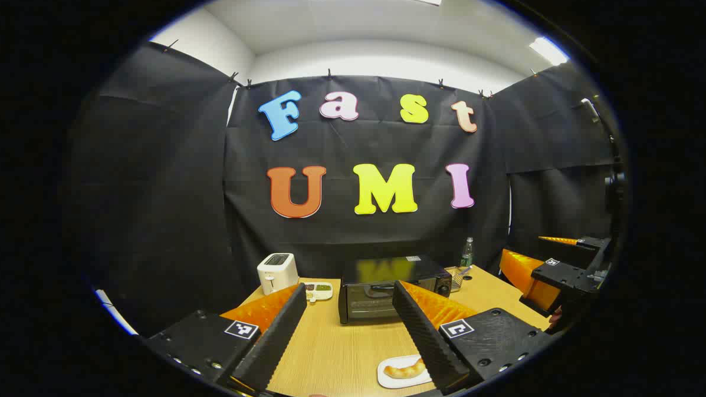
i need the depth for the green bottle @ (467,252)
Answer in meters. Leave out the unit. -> 0.659
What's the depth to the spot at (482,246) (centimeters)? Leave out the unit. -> 86.1
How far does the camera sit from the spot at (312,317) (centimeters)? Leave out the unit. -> 46.6
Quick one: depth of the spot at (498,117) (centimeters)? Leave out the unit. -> 88.3
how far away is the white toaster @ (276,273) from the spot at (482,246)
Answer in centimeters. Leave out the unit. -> 105.2
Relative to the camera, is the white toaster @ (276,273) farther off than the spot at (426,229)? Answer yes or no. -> no
